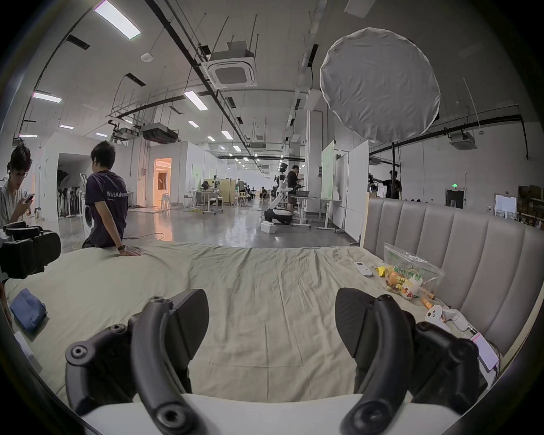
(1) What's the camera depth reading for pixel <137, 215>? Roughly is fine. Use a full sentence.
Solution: Along the camera's viewing axis, pixel <137, 215> is 15 ft out.
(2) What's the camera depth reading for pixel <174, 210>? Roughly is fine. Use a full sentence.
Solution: Along the camera's viewing axis, pixel <174, 210> is 18 ft out.
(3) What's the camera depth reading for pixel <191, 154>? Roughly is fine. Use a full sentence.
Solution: Along the camera's viewing axis, pixel <191, 154> is 21 ft out.
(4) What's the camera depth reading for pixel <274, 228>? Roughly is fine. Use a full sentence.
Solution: Along the camera's viewing axis, pixel <274, 228> is 11 ft out.
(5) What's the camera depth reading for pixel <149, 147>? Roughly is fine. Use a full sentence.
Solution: Along the camera's viewing axis, pixel <149, 147> is 19 ft out.
